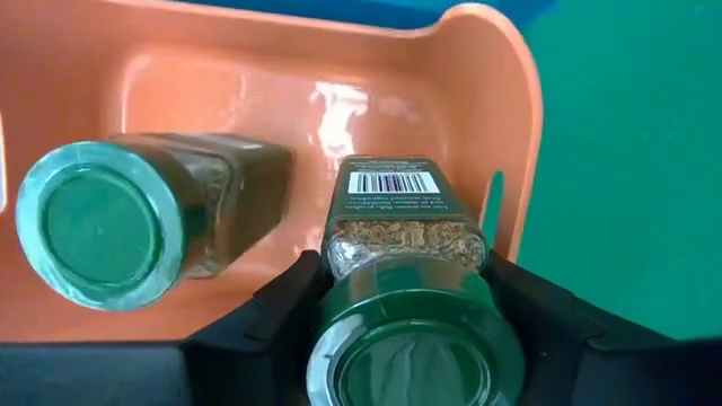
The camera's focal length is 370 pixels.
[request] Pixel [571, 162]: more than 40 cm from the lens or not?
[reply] Nope
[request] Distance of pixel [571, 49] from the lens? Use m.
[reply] 0.177 m
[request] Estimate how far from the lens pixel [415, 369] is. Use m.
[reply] 0.065 m
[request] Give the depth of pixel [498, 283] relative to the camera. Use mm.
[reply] 85 mm
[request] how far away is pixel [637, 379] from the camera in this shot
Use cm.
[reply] 4.8 cm
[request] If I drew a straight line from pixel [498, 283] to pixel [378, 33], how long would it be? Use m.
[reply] 0.092 m
